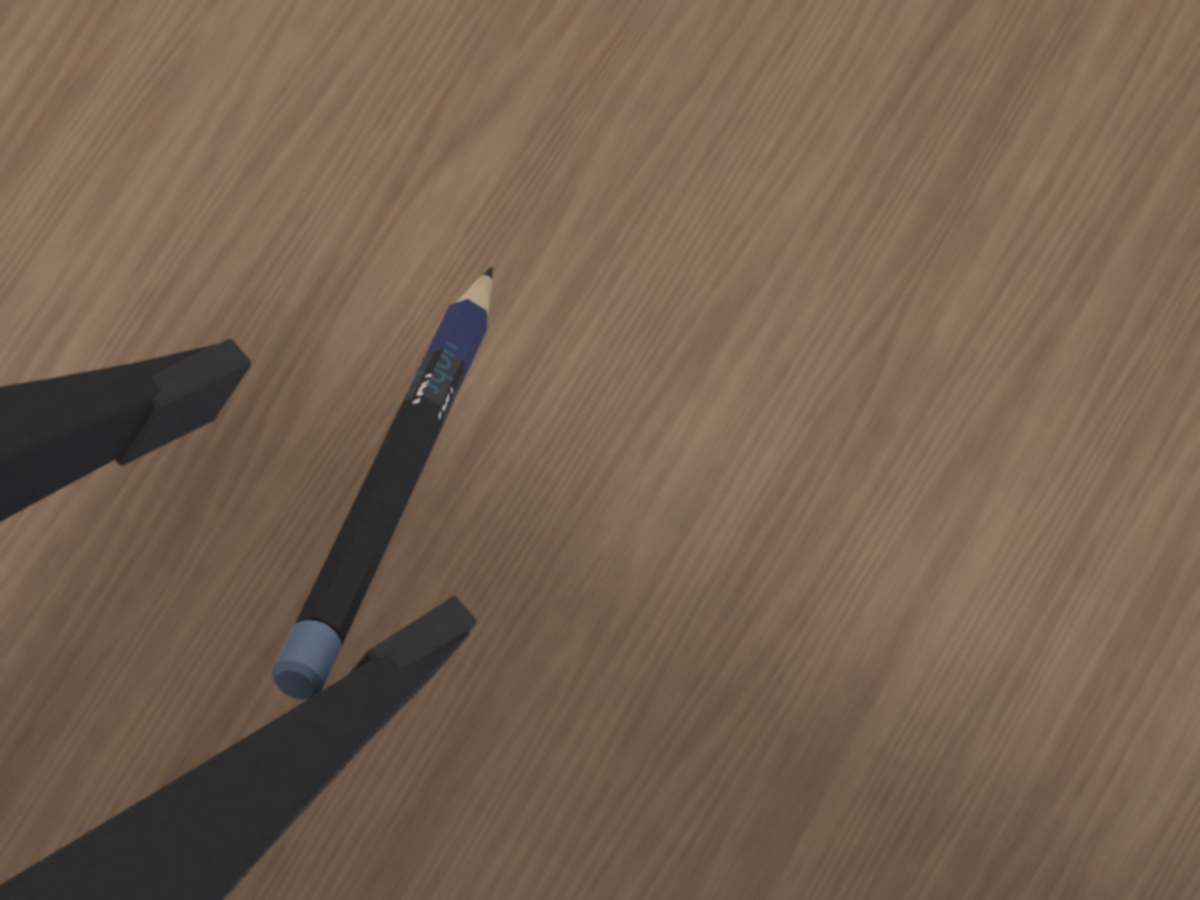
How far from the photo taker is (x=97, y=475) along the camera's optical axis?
152.2 cm

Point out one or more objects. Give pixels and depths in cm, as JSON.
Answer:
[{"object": "pencil", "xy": [382, 498], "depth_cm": 37.9}]

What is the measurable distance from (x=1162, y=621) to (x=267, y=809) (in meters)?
1.24

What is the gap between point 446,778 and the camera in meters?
1.47

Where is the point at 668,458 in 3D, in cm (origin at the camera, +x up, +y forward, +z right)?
(-0.5, 152.5, 4.3)

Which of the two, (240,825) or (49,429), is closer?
(240,825)

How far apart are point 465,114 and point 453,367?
120.5 cm

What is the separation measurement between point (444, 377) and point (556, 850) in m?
1.08

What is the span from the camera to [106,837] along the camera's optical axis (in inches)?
11.94

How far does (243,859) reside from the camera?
1.031 feet

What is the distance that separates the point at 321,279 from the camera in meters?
1.56

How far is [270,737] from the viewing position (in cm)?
33.1

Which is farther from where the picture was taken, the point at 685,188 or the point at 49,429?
the point at 685,188

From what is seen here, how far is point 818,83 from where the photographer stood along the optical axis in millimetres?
1597

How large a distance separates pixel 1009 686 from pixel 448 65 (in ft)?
1.76

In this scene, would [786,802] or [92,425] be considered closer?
[92,425]

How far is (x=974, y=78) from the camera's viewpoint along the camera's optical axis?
1.60 meters

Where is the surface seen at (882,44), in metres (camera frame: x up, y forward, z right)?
(0.266, 1.605, 0.185)
